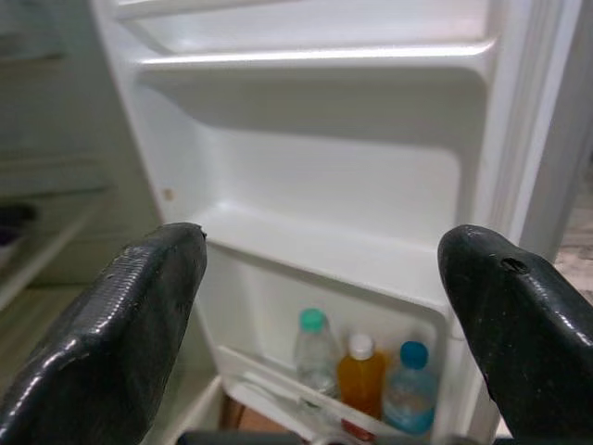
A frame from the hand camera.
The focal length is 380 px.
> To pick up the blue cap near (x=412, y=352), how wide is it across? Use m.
I'd say 0.029 meters.
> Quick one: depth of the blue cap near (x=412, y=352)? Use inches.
That's 16.6 inches.
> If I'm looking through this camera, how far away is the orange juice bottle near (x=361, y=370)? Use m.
It's roughly 0.481 meters from the lens.
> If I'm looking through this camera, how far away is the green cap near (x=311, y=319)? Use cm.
About 53.7 centimeters from the camera.
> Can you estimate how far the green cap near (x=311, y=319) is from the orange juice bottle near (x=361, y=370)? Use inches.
roughly 3.8 inches
